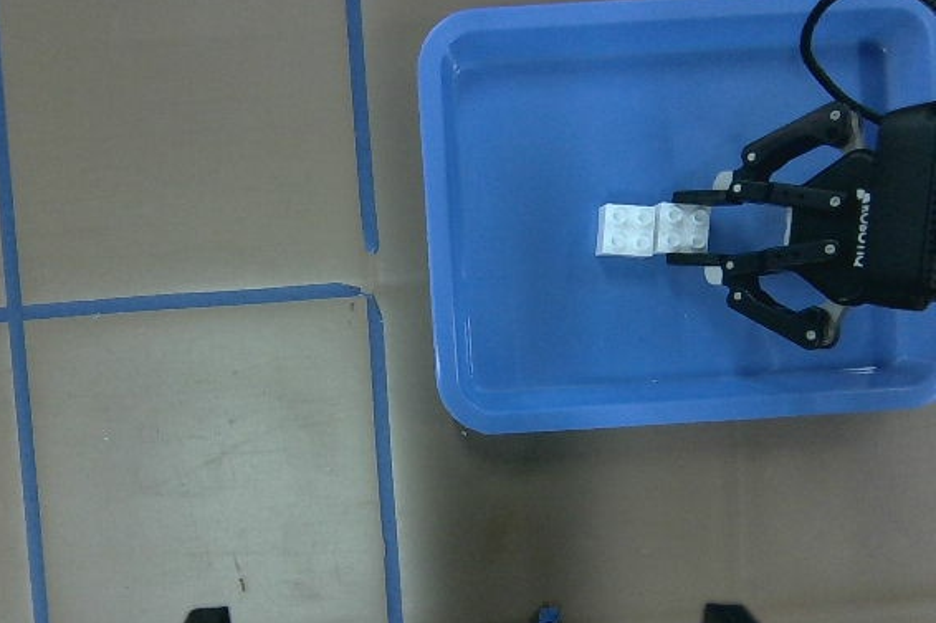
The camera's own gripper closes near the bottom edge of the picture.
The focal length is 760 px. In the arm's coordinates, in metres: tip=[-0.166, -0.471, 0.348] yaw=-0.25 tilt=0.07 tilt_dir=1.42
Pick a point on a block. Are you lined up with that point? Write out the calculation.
Block: pixel (625, 227)
Where the gripper would land: (433, 402)
Error right in the picture ≈ 0.123 m
Error up in the picture ≈ 0.114 m
Picture right, in the arm's axes = (cos(yaw), sin(yaw)) = (cos(-0.25), sin(-0.25)) = (0.969, -0.247)
Picture up, in the arm's axes = (-sin(yaw), cos(yaw)) = (0.247, 0.969)
Move = error right × picture right + error up × picture up = 0.123 × (0.969, -0.247) + 0.114 × (0.247, 0.969) = (0.147, 0.080) m
New position = tip + move = (-0.166, -0.471) + (0.147, 0.080) = (-0.019, -0.391) m
Distance to move = √(0.147² + 0.080²) = 0.167 m
Lined up (within 0.02 m)? 0.167 ≥ 0.02, so no
